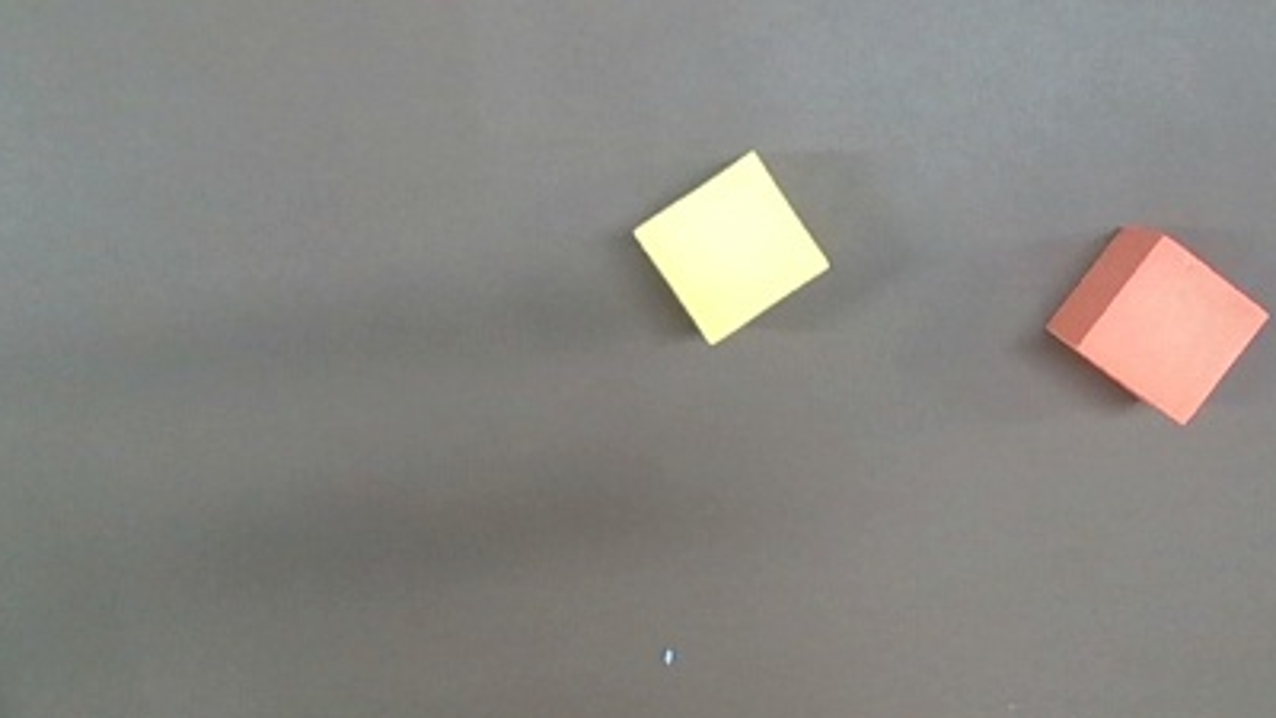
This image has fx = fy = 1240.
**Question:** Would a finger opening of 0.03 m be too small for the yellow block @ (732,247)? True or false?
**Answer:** true

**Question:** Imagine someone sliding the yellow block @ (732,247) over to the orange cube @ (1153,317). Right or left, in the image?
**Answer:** right

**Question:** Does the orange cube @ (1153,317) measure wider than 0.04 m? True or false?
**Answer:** true

